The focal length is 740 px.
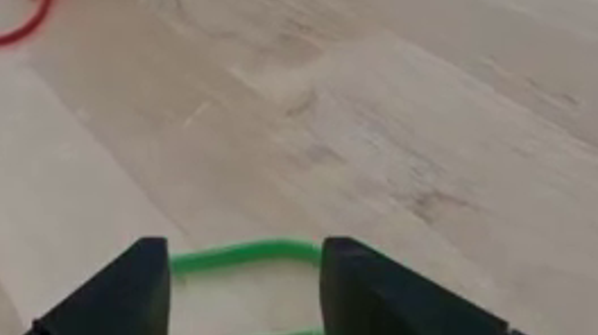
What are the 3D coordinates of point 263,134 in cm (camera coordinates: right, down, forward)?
(-1.1, -1.0, 21.5)

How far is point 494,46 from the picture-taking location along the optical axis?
229mm

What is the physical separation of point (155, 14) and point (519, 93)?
0.411 ft

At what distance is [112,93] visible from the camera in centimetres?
23.4

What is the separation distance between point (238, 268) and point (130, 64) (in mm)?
93

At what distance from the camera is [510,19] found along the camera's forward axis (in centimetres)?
23.6

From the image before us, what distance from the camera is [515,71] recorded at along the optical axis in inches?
8.71

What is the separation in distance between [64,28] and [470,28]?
0.461ft

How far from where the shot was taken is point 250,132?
216mm

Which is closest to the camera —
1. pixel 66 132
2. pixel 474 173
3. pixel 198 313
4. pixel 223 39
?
pixel 198 313

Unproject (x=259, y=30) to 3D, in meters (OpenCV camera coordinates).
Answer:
(-0.014, -0.046, 0.247)

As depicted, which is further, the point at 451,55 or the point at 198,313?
the point at 451,55

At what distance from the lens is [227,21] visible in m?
0.25

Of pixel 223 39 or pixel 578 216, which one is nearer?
pixel 578 216

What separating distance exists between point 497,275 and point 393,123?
0.05m

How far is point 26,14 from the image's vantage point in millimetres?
270

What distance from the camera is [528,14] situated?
23.7 cm
